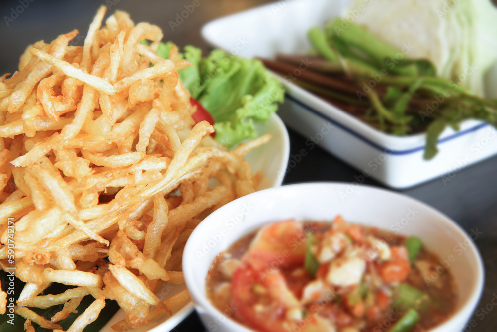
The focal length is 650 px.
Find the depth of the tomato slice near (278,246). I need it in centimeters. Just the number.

28.8

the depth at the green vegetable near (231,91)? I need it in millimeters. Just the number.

420

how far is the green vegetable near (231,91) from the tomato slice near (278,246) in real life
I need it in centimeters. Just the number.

15.8

